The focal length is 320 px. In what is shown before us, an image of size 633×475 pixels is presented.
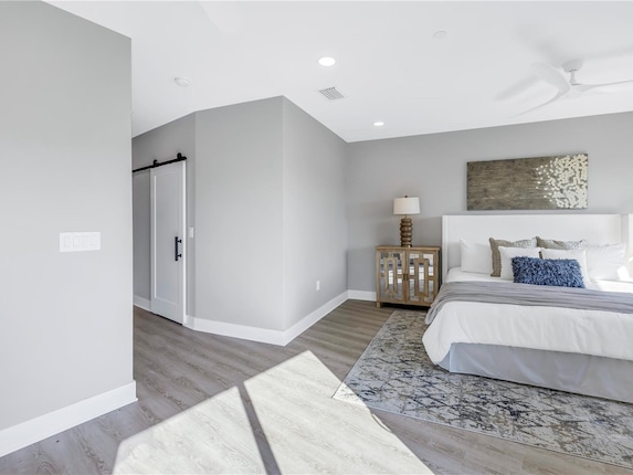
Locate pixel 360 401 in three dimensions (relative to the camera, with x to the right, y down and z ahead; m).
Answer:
(0.32, 1.16, 2.24)

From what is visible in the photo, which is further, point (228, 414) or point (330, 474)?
point (228, 414)

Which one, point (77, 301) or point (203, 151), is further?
point (203, 151)

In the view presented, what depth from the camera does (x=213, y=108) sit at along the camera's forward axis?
3.62 metres

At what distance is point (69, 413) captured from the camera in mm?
1988

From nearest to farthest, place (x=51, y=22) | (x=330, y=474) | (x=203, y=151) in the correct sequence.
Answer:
(x=330, y=474), (x=51, y=22), (x=203, y=151)

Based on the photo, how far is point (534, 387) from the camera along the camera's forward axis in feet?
7.77

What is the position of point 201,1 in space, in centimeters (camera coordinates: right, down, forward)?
(-45, -94, 127)

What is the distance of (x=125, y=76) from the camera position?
7.36ft

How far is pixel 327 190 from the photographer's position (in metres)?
4.47

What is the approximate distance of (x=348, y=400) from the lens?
2.25 m

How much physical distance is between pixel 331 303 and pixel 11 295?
3.43 metres

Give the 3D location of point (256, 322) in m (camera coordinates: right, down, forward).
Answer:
(-0.64, 0.92, 3.45)

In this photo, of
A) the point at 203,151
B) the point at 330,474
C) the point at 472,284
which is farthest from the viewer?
the point at 203,151

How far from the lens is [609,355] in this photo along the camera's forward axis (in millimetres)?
2102

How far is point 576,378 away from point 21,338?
11.8 feet

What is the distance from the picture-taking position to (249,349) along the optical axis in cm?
318

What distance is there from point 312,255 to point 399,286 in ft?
4.77

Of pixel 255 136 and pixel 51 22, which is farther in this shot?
pixel 255 136

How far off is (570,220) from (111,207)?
16.1ft

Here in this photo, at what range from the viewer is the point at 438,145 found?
4640mm

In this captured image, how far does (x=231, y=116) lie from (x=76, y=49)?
1.59 meters

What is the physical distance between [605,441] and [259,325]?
2833mm
